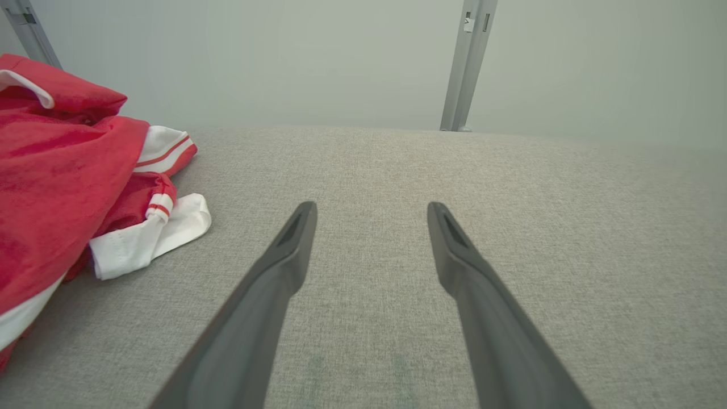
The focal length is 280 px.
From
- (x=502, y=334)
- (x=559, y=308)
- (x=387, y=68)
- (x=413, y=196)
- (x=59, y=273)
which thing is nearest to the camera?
(x=502, y=334)

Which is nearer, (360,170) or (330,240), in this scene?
(330,240)

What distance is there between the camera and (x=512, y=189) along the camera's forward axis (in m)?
0.276

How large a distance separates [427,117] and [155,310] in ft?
2.014

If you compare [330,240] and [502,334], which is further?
[330,240]

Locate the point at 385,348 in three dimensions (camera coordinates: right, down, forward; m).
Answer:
(0.012, 0.088, 0.159)

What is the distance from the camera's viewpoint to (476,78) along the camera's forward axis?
23.55 inches

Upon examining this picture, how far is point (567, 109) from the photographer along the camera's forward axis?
63.4 cm

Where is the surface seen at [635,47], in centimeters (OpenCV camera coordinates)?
(56.2, -30.8, 54.7)

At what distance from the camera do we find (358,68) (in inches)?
23.29

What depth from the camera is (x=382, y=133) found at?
1.230ft

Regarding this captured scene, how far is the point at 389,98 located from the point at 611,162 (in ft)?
1.383

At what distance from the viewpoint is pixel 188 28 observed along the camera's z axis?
0.545 metres

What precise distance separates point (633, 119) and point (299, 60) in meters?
0.788

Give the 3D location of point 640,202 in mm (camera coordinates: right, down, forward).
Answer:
(287, 7, 278)

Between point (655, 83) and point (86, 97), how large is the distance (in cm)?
95.4

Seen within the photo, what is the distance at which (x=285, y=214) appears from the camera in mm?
240

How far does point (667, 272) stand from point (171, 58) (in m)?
0.830

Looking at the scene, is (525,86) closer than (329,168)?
No

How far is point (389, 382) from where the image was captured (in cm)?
14.7

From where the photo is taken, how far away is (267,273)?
76 mm

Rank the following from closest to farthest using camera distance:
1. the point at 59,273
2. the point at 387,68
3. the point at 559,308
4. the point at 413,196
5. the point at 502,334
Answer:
the point at 502,334
the point at 59,273
the point at 559,308
the point at 413,196
the point at 387,68

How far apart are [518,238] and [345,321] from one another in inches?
6.04
